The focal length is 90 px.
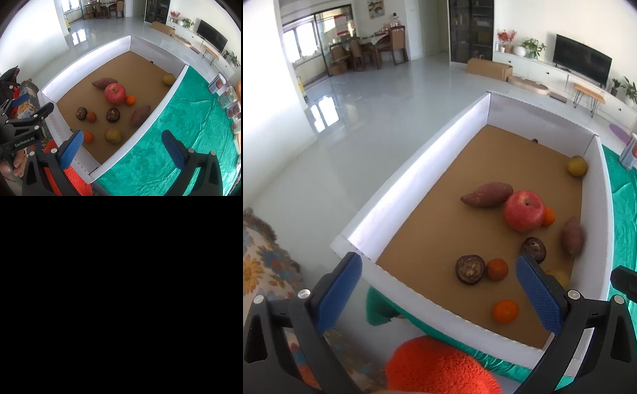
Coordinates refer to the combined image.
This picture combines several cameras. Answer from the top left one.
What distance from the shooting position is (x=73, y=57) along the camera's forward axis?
127.0 centimetres

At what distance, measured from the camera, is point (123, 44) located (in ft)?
1.206

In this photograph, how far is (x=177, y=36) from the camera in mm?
1590

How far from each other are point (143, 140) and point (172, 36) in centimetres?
254.9

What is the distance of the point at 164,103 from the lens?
19.1 cm

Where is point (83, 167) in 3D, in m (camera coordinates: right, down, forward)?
(-0.077, 0.126, 0.143)

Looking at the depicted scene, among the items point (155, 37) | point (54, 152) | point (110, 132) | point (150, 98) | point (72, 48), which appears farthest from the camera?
point (155, 37)

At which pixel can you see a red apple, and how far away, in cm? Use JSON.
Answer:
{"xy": [115, 94], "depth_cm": 25.2}

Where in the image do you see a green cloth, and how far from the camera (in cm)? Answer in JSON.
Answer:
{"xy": [180, 128], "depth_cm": 26.1}

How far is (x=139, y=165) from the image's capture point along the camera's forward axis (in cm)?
21.8

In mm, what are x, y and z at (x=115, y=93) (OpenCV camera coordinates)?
(-19, -30, 253)

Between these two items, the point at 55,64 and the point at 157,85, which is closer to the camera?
the point at 157,85

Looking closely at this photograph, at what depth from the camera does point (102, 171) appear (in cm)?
13.3

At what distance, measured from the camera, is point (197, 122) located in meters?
0.267

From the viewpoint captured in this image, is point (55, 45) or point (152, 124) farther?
point (55, 45)

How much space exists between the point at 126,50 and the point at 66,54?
154.4 cm

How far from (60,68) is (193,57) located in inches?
99.13

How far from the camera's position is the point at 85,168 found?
141mm

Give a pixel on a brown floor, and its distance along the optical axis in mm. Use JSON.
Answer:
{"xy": [96, 90], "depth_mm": 318}

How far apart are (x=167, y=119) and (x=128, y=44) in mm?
374
